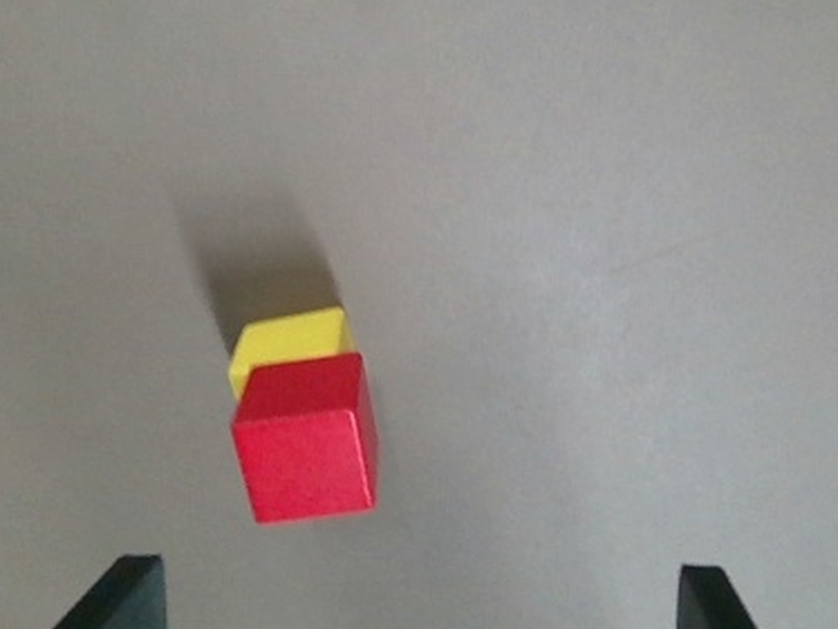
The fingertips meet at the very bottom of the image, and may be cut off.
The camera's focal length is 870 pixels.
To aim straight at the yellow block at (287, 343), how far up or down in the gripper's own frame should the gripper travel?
Approximately 0.017 m up.
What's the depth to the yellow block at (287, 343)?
Close to 0.398 m.
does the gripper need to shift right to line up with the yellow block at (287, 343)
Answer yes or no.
no
